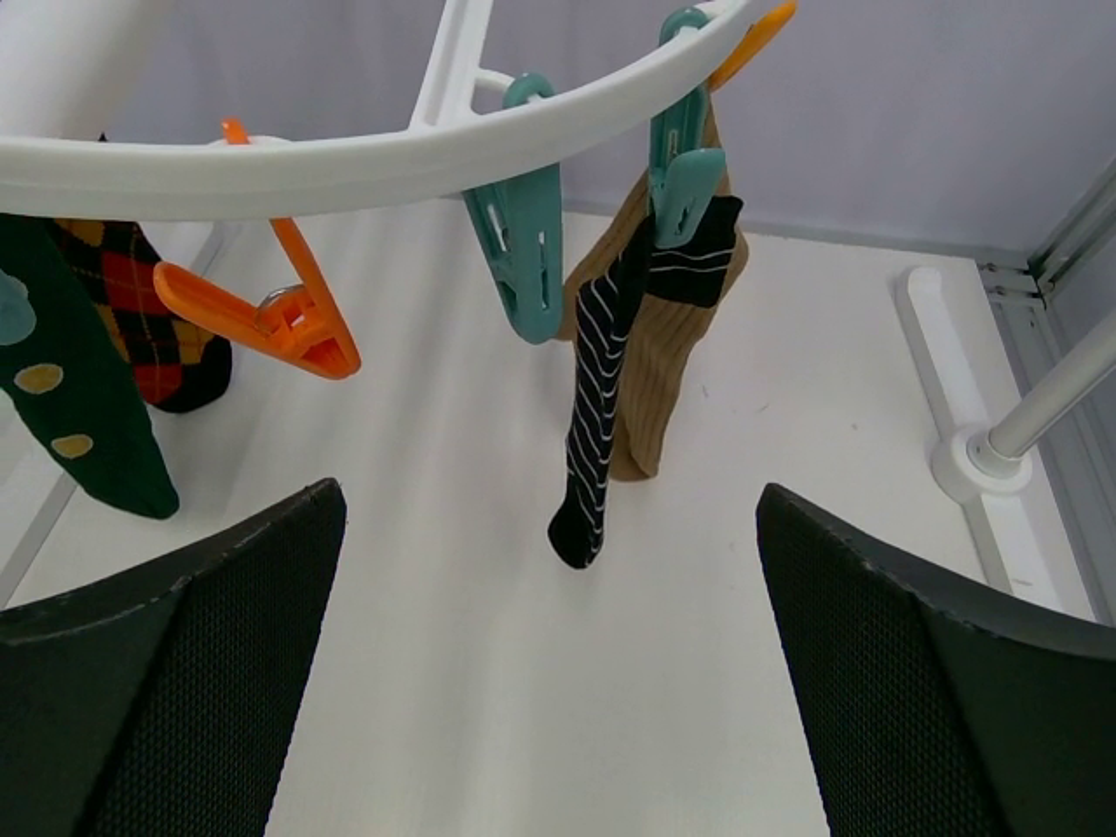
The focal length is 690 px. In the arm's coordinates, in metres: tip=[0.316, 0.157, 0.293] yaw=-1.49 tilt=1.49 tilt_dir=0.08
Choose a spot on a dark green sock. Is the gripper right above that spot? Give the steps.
Dark green sock: at (67, 382)
Going straight down, the gripper lands at: (538, 736)
Gap right in the image ≈ -0.210 m
Gap up in the image ≈ 0.109 m
Image right, in the arm's axes = (cos(yaw), sin(yaw)) = (cos(-1.49), sin(-1.49)) = (0.081, -0.997)
Image up, in the arm's axes = (-sin(yaw), cos(yaw)) = (0.997, 0.081)
Move = gap right * image right + gap up * image up = -0.210 * (0.081, -0.997) + 0.109 * (0.997, 0.081) = (0.092, 0.218) m
Goal = tip + move = (0.316, 0.157) + (0.092, 0.218) = (0.408, 0.375) m
Length of the move = sqrt(0.092^2 + 0.218^2) = 0.237 m
Lined up (within 0.02 m)? 0.237 >= 0.02, so no
